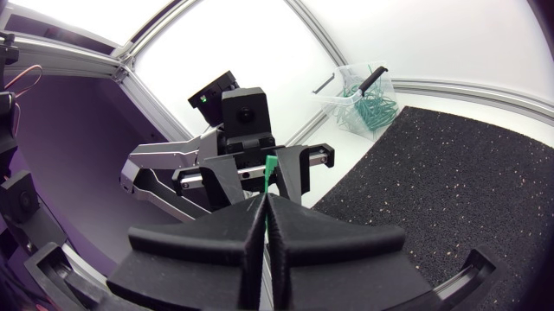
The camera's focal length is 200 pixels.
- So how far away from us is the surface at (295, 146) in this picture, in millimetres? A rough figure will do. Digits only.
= 173
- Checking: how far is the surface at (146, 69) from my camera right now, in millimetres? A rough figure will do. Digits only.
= 638
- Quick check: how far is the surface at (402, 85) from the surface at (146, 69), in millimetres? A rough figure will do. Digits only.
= 965
